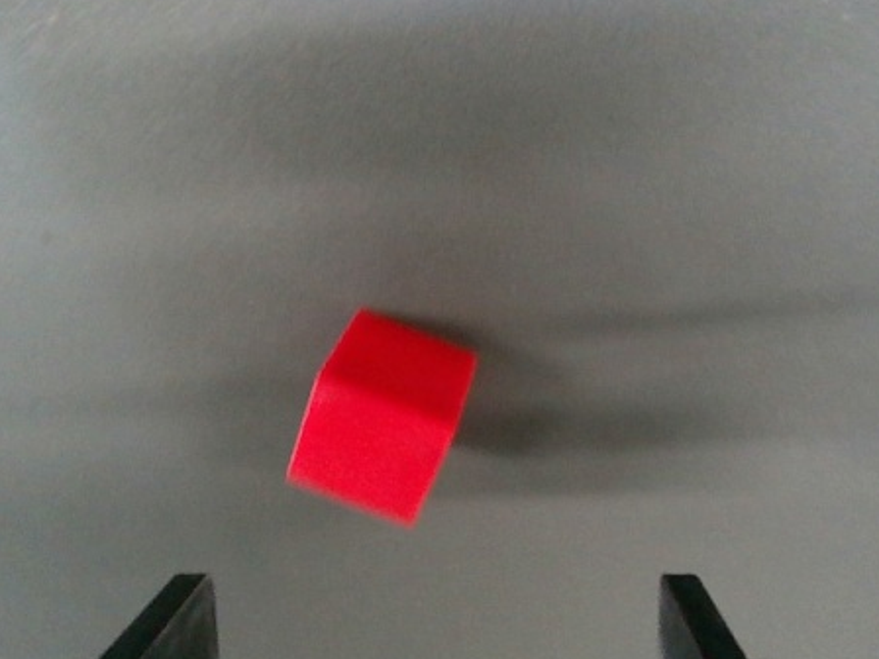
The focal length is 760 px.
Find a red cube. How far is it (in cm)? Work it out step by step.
Location: (391, 385)
Opposite edges: (348, 503), (415, 329)
Apparent size = √((415 − 348)² + (503 − 329)²) = 186 px
Physical size ≈ 4.9 cm
Depth = focal length × physical size ÷ apparent size = 760 × 4.9 ÷ 186 = 20.0 cm
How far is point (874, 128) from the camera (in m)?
0.165
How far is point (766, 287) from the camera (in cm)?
18.7
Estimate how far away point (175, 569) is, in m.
0.271
